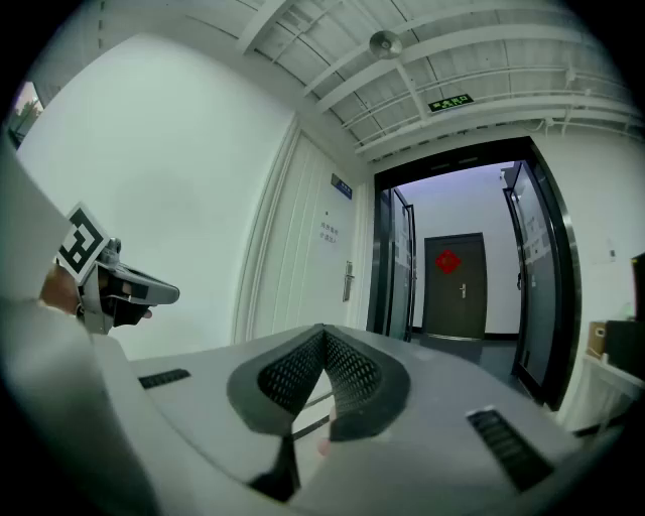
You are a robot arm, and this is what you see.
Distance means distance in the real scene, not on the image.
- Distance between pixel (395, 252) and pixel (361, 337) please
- 1610 millimetres
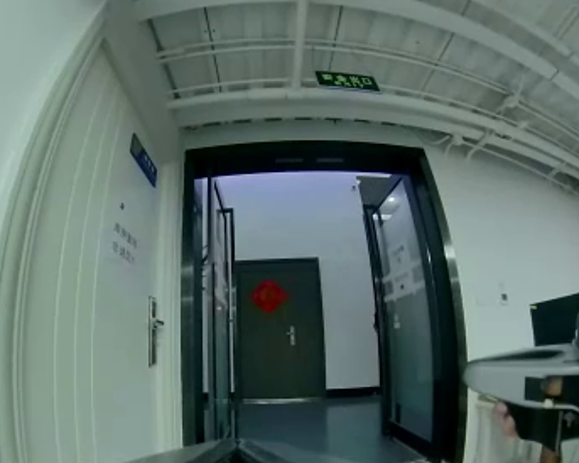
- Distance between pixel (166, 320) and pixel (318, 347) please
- 3065 millimetres
